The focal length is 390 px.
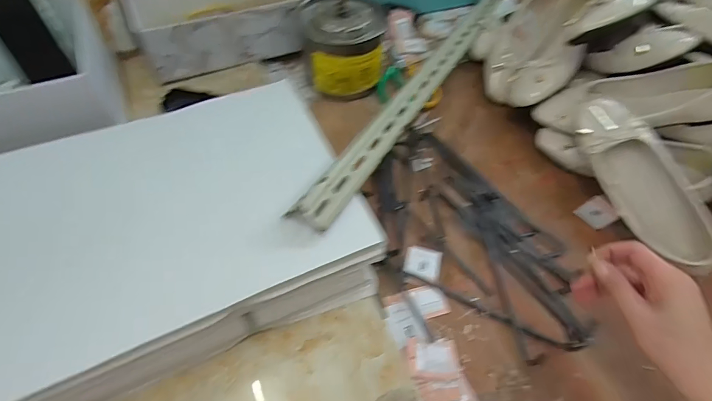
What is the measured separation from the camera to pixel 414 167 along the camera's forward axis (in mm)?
577

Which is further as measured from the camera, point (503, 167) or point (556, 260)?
point (503, 167)

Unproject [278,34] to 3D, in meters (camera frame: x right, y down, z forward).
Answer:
(-0.124, -0.266, 0.633)

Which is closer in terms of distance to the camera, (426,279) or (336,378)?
(336,378)

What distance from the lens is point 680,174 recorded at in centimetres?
47.6

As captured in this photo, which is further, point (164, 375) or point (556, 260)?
point (556, 260)

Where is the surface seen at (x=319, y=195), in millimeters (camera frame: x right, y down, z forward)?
(-35, -5, 377)

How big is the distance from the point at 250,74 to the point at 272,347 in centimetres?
43.2

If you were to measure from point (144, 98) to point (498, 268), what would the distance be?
0.604 metres

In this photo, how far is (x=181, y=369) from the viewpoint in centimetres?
38.8

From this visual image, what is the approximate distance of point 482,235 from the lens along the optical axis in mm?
514

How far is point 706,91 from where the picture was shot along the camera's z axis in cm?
50.7

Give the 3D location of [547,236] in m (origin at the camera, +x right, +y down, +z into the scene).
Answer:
(0.256, 0.048, 0.521)

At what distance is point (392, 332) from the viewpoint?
424 mm

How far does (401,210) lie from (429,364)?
7.47 inches

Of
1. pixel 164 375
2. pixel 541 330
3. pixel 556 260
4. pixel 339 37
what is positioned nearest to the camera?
pixel 164 375

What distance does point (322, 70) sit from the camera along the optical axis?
0.597 meters

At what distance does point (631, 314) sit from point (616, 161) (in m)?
0.261

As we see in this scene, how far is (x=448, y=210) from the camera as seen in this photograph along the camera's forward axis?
1.764 feet

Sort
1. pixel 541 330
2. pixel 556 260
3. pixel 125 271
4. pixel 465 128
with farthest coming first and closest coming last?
pixel 125 271 > pixel 465 128 > pixel 556 260 > pixel 541 330

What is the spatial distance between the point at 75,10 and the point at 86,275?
0.460 meters

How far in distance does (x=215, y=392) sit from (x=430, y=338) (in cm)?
22.3

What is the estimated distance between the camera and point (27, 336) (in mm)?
675
